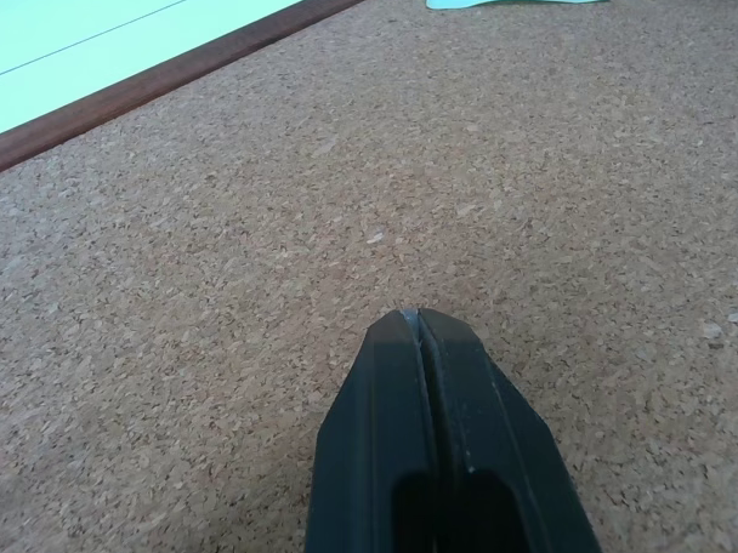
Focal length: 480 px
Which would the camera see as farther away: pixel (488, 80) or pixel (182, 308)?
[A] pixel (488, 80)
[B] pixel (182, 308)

A

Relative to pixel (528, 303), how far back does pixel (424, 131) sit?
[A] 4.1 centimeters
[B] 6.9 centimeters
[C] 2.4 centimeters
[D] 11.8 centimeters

A

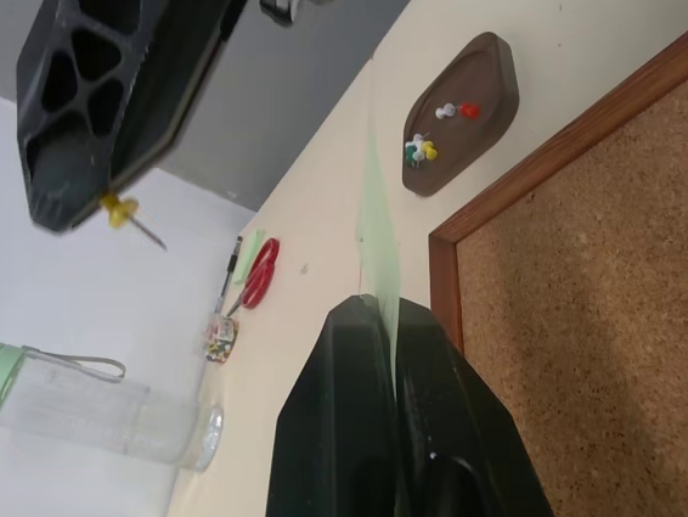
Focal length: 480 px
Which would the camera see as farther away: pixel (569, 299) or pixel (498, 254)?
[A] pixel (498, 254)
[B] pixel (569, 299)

A

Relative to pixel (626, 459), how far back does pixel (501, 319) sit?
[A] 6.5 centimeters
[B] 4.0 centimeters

A

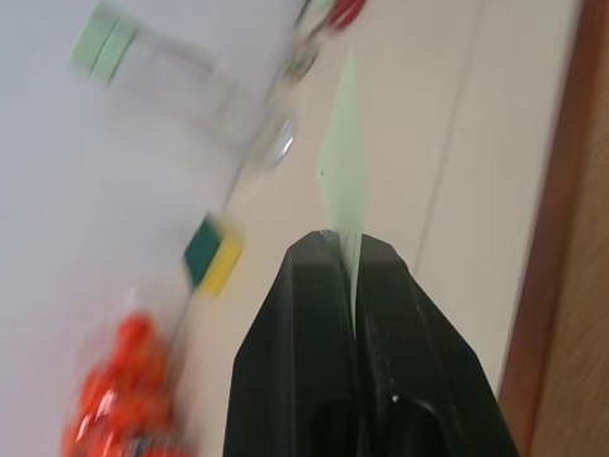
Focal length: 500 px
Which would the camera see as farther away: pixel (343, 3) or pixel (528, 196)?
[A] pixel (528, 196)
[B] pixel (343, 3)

B

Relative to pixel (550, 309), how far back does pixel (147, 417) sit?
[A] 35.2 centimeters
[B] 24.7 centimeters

B

